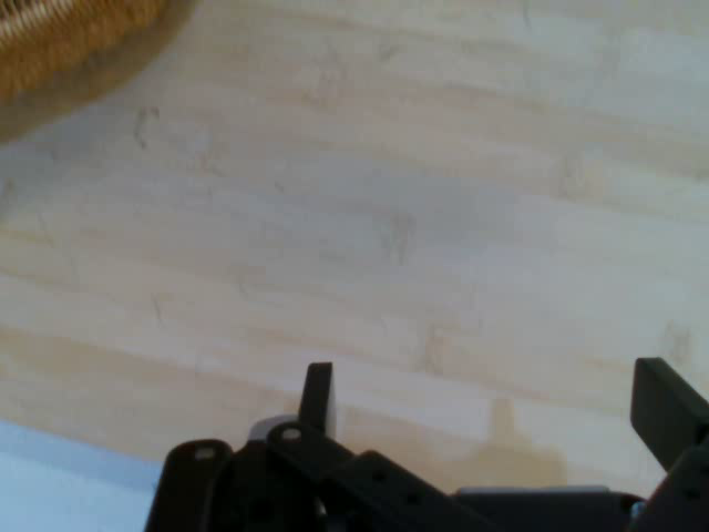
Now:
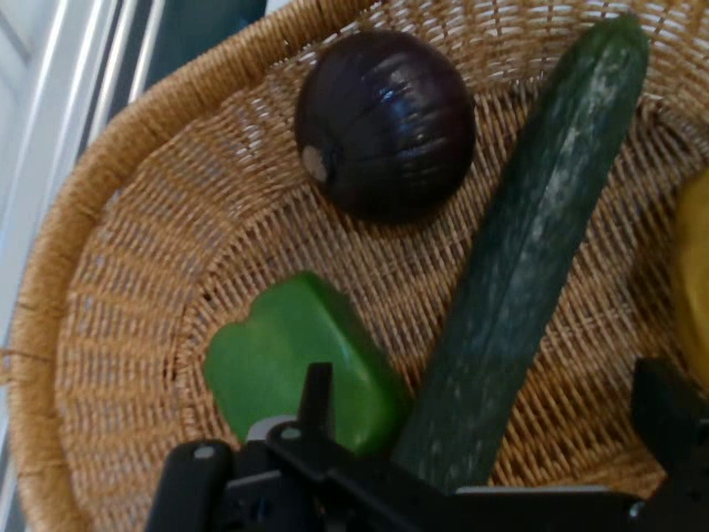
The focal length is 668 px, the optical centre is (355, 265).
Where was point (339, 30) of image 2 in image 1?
out of view
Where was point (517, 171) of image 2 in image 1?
out of view
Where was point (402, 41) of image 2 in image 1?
out of view
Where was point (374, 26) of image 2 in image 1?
out of view
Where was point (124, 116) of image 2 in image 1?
out of view
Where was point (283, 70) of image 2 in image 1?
out of view
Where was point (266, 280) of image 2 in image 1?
out of view
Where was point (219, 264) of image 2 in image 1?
out of view
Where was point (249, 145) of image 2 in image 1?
out of view
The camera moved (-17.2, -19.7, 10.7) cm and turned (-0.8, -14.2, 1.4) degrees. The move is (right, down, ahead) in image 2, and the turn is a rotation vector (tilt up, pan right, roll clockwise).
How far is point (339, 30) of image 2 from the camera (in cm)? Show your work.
In image 1: out of view, so can't triangulate
Depth by eye ≈ 29.7 cm
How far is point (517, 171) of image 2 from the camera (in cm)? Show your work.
In image 1: out of view, so can't triangulate
Depth by eye ≈ 26.0 cm
